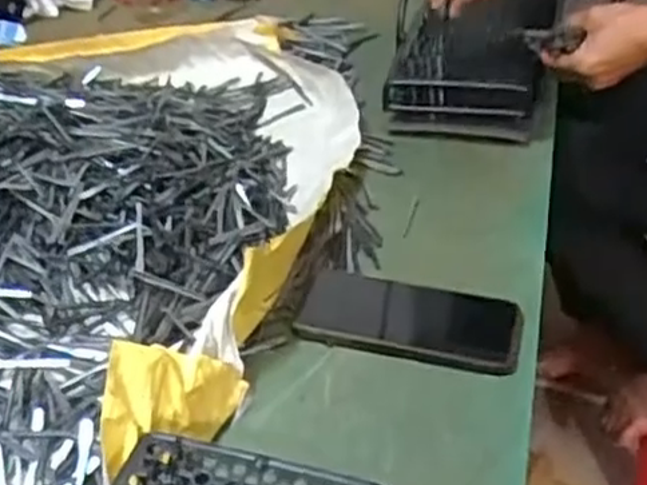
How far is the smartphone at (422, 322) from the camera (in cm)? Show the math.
Opposite edges: (302, 305), (520, 342)
Actual span across the line of sight ≈ 16.9 cm
Span in the image = √((520 − 302)² + (342 − 305)²) = 221 px
Focal length ≈ 850 px
Distance from the camera = focal length × actual span / span in the image = 850 × 16.9 / 221 = 65.0 cm
